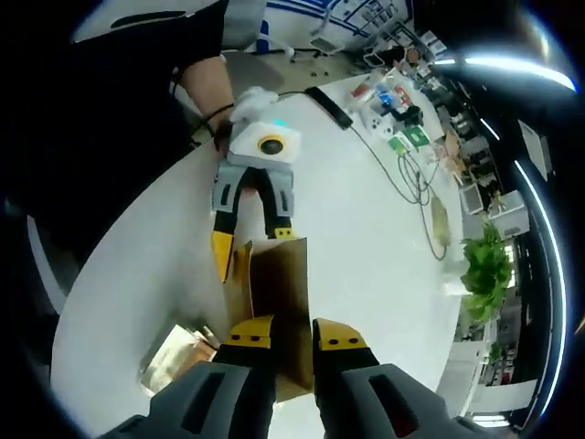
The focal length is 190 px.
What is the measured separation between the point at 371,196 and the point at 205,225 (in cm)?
37.9

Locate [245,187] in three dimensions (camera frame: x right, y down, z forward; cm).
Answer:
(-7.1, -4.7, 23.1)

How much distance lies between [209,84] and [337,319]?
0.464m

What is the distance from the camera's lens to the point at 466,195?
2.200m

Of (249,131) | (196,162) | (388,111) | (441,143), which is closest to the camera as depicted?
(249,131)

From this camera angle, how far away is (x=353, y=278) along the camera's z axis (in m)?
0.356

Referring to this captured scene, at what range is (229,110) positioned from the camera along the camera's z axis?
0.819 ft

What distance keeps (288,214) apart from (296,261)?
0.103 m

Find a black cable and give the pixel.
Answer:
[388,176]

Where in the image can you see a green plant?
(487, 270)

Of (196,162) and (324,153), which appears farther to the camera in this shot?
(324,153)

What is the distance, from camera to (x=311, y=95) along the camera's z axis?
1.476ft

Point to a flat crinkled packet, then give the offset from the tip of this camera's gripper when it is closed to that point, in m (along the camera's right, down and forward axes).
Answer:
(178,357), offset (-0.154, 0.096, 0.021)

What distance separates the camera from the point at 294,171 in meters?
0.351

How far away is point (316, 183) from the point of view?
371 millimetres

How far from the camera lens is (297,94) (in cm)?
42.9

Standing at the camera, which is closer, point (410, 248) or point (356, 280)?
point (356, 280)

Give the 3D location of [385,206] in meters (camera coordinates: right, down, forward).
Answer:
(0.218, -0.050, 0.478)

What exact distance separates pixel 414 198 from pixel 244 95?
0.638 metres

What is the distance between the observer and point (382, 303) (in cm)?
38.4
